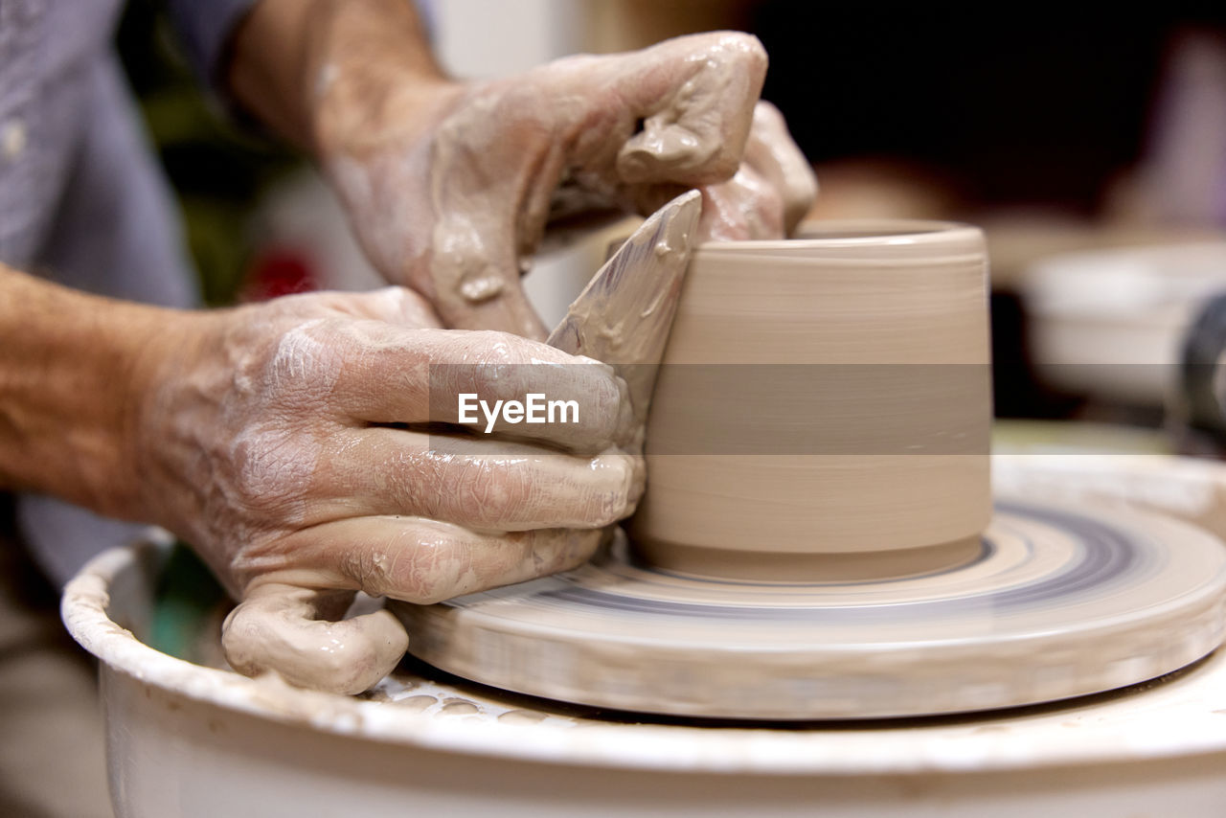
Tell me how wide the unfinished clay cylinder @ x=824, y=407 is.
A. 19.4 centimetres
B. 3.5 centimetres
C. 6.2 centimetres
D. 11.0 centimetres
D
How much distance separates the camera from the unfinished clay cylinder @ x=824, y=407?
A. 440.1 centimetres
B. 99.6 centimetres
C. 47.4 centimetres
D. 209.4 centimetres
C
